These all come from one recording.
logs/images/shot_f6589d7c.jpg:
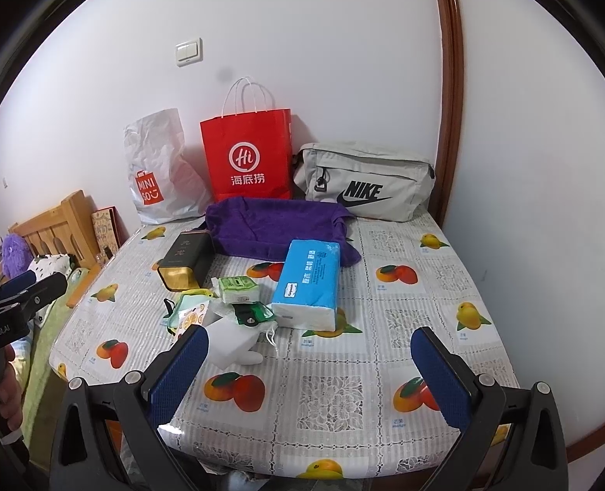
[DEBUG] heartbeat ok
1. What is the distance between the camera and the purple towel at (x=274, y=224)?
592 mm
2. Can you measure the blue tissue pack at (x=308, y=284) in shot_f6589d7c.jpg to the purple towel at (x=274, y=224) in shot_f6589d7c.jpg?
288 mm
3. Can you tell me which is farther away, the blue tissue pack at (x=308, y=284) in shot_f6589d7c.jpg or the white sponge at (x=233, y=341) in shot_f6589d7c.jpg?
The blue tissue pack
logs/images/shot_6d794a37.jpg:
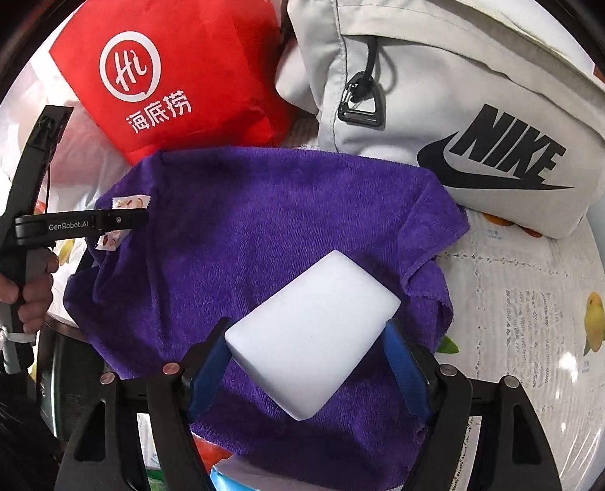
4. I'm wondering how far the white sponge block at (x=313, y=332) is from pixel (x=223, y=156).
179 mm
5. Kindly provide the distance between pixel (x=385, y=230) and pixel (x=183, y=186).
204 mm
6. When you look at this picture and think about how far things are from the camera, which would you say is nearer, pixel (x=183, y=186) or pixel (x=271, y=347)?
Pixel (x=271, y=347)
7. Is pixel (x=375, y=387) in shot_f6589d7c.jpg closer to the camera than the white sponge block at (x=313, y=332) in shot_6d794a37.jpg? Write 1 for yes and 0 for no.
0
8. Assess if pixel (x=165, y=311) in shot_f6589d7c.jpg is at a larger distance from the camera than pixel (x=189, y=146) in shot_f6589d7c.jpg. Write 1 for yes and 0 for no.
0
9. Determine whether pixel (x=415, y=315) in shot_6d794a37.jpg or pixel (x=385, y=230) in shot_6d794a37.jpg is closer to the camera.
Pixel (x=415, y=315) in shot_6d794a37.jpg
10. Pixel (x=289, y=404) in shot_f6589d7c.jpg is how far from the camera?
243 mm
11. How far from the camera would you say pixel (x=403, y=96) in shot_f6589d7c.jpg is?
580 mm
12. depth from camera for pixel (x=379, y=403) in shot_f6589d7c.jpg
234 mm
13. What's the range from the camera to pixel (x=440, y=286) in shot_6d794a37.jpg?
111 mm
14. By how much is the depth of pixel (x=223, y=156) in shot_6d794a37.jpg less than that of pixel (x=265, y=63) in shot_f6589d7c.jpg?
337 mm
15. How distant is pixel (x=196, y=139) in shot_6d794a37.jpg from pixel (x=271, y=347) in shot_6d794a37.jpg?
222 mm
